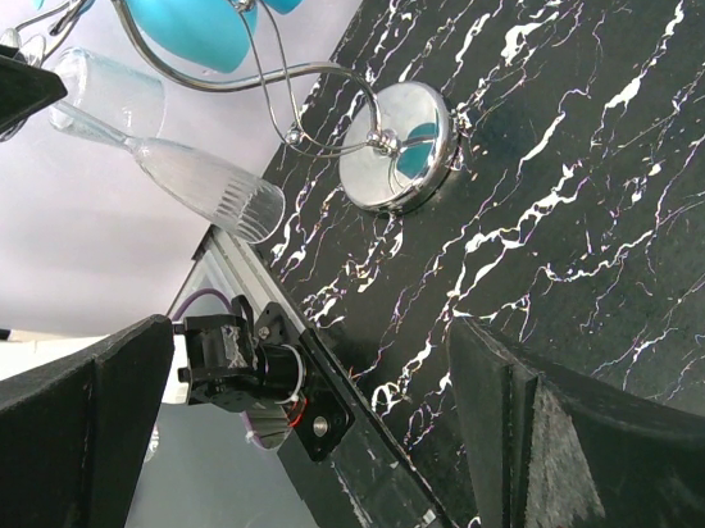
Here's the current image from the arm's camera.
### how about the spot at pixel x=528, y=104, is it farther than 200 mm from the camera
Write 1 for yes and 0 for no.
1

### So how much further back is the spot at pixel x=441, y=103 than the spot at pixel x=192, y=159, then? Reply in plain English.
The gap is 143 mm.

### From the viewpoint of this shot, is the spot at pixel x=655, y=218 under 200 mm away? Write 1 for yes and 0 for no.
0

